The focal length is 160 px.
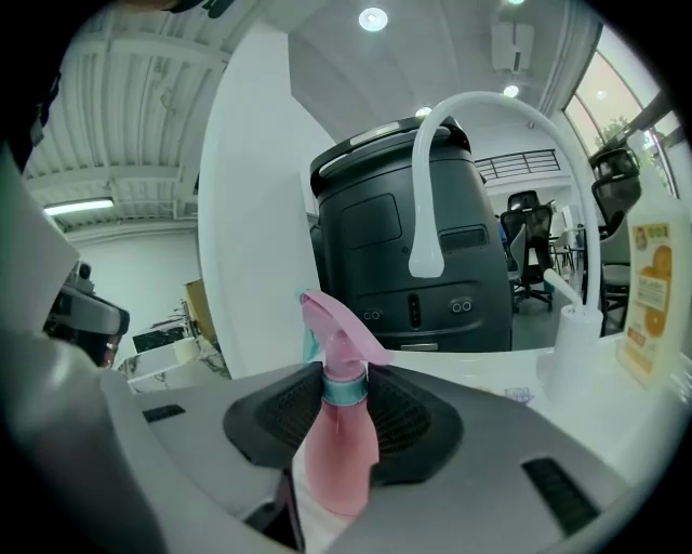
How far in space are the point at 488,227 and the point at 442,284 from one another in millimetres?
186

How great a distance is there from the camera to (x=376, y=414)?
84 mm

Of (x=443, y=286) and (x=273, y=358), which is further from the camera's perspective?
(x=443, y=286)

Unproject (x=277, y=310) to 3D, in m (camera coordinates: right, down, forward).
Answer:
(-0.150, 0.064, 0.339)

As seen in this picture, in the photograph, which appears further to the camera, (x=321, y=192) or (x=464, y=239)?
(x=321, y=192)

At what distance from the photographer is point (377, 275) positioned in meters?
0.431

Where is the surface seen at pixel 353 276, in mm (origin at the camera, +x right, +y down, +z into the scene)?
(20, -12, 468)

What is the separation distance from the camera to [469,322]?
0.347 m

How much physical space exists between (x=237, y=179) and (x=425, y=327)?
1.861 ft

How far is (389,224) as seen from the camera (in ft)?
1.308

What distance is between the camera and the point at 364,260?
1.450ft

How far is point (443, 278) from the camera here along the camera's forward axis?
14.27 inches

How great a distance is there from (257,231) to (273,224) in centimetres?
4.4

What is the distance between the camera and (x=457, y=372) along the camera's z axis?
209mm

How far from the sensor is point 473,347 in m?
0.346

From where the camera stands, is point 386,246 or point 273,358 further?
point 386,246

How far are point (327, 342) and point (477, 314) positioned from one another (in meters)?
0.416
